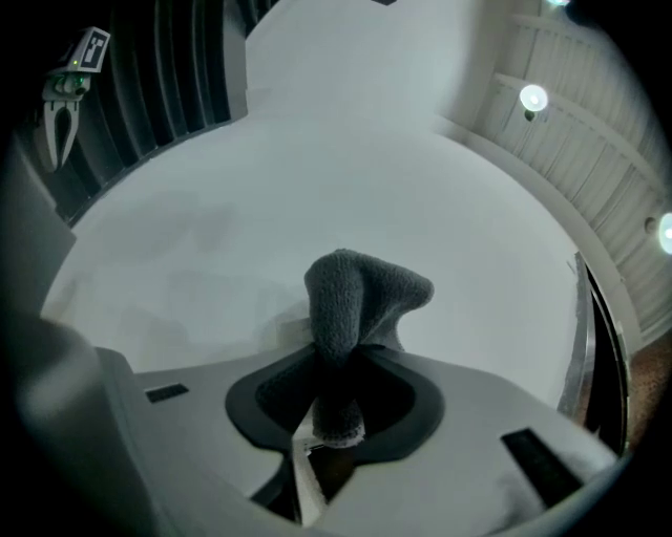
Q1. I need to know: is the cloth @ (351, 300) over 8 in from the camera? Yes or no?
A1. no

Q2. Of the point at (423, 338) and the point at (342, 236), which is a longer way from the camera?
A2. point at (342, 236)

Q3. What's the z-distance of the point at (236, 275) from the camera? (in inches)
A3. 6.4

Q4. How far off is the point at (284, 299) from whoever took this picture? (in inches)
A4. 6.0

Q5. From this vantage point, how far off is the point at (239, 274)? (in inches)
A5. 6.4

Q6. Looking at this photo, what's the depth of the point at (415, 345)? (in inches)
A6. 5.3

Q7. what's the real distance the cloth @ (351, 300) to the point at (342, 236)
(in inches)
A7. 5.0

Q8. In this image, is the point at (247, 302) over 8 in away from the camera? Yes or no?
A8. no

